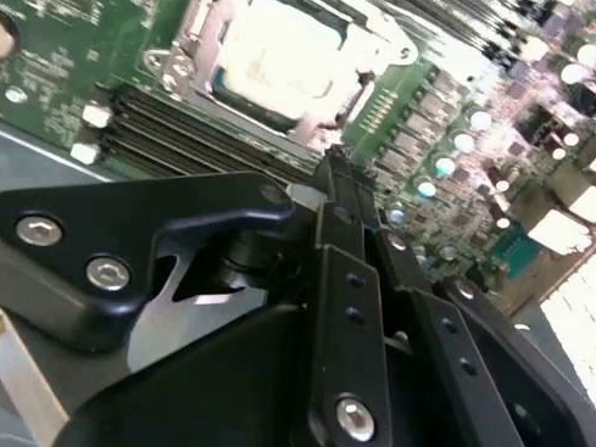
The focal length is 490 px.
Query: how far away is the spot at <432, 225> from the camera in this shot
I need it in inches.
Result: 10.0 in.
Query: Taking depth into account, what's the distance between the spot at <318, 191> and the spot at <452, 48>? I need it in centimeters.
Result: 11.3 cm.
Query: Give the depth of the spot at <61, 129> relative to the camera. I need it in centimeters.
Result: 23.2 cm.
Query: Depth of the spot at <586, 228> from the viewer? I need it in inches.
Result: 8.6 in.
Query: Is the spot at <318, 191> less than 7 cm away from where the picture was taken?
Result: No.
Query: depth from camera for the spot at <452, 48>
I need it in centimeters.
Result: 20.4 cm.
